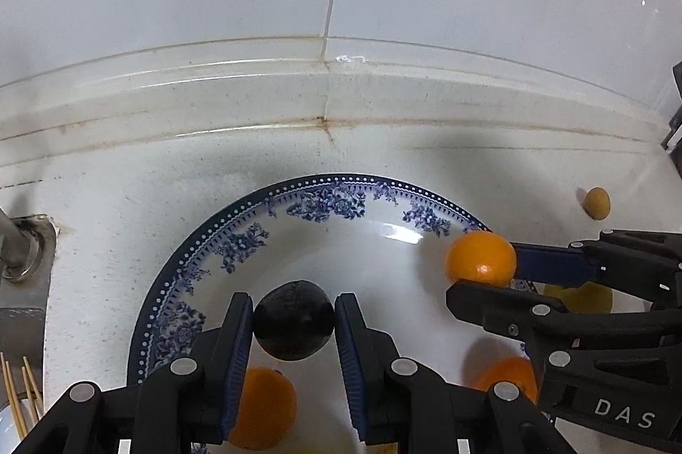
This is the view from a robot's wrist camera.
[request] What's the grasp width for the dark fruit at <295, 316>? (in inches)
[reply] roughly 1.1 in
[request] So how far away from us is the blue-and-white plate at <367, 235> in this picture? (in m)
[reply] roughly 0.183 m
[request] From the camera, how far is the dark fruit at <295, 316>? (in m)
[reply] roughly 0.109 m
